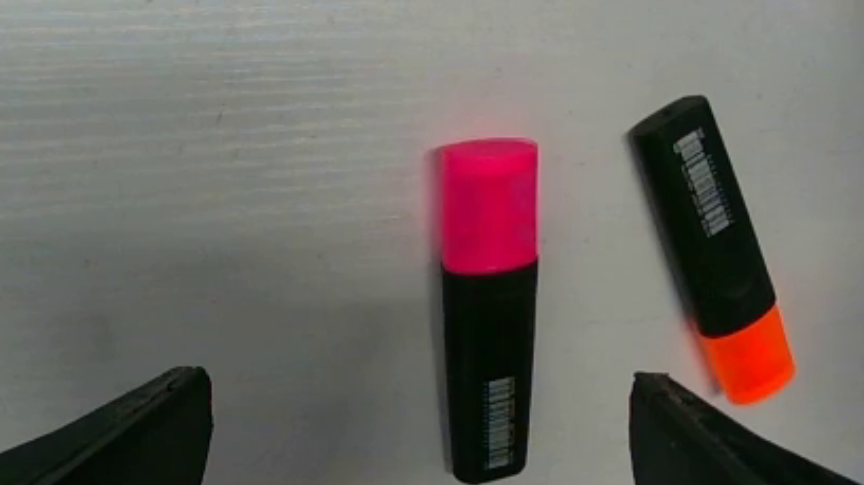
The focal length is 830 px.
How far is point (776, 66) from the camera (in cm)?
24.7
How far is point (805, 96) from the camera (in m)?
0.254
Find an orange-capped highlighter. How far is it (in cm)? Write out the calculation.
Position in the image: (708, 236)
Edges: (673, 266), (755, 238)
Size in pixels = sqrt((755 - 673)^2 + (266 - 238)^2) = 87 px
Real size ≈ 2.6 cm
Depth = focal length * real size / size in pixels = 830 * 2.6 / 87 = 24.8 cm
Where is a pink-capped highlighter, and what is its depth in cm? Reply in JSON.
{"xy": [488, 208], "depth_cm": 21.5}
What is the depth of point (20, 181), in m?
0.190
